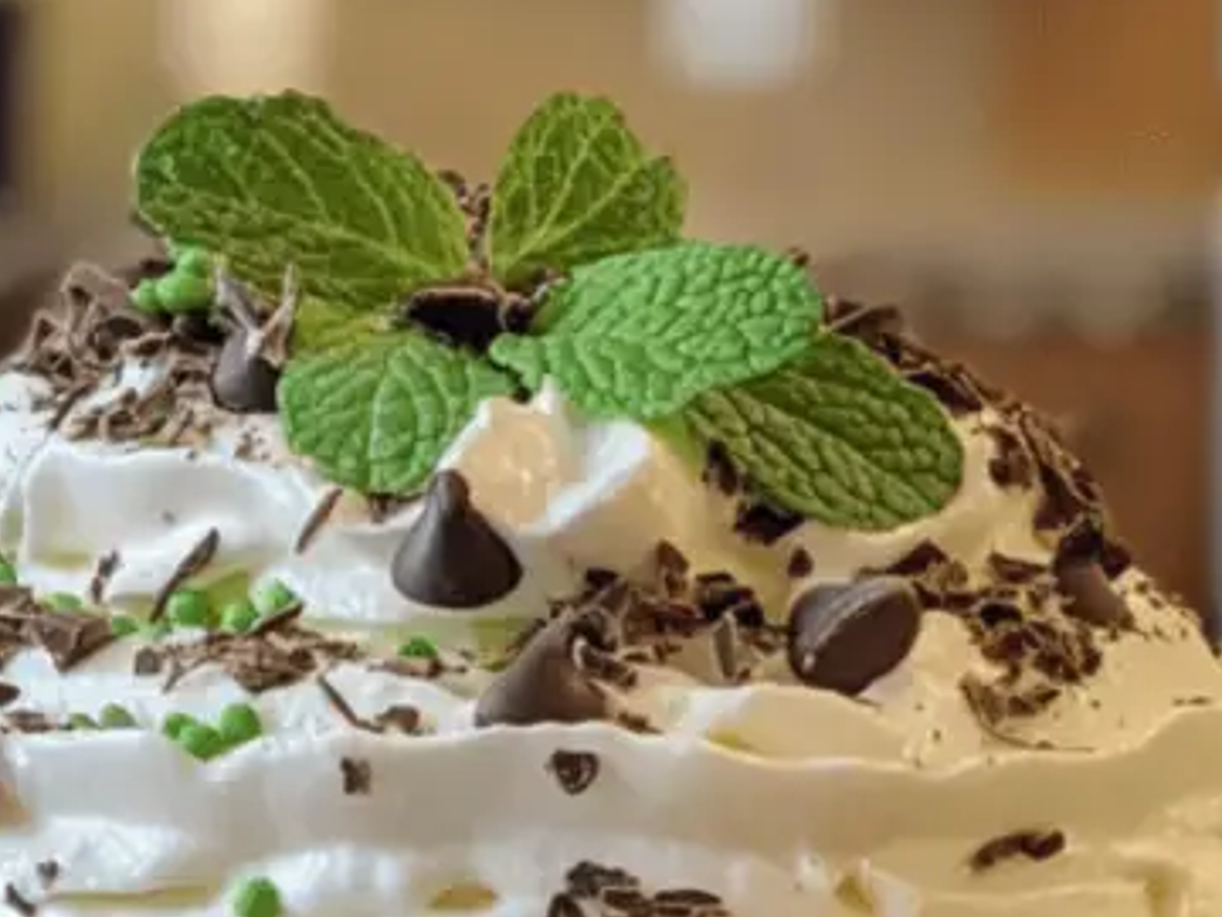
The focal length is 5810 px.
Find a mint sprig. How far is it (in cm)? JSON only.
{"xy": [531, 310], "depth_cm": 58.6}
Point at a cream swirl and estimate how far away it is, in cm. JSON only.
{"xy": [459, 840], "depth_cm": 52.6}
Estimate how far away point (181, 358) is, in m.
0.593
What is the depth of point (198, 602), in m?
0.559
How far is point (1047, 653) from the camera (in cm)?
56.1
